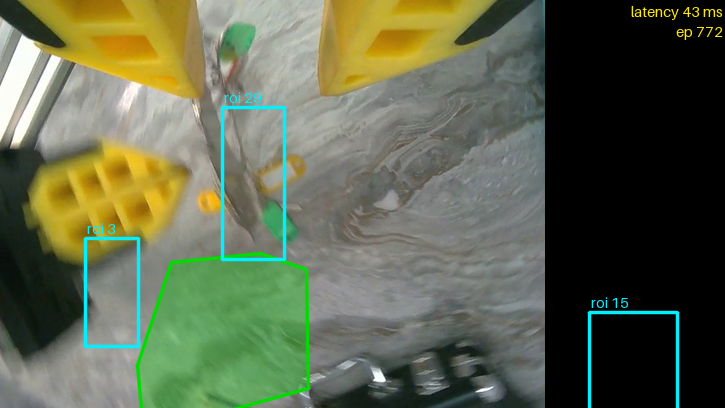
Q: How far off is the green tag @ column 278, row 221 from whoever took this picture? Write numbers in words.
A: three hundred twenty-five millimetres
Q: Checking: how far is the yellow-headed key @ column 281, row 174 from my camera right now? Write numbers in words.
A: three hundred seven millimetres
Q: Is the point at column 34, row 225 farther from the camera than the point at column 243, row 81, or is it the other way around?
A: the point at column 243, row 81
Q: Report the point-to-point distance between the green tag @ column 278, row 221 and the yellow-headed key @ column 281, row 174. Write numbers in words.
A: forty-eight millimetres
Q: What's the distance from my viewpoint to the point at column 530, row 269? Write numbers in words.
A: three hundred nine millimetres
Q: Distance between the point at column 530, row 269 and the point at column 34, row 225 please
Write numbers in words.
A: three hundred eighty-one millimetres
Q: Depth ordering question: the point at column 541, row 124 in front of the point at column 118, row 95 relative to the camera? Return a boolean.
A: true
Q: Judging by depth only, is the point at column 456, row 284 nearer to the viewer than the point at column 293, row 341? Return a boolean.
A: true
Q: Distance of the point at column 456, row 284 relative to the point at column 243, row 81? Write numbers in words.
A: two hundred seventy-seven millimetres
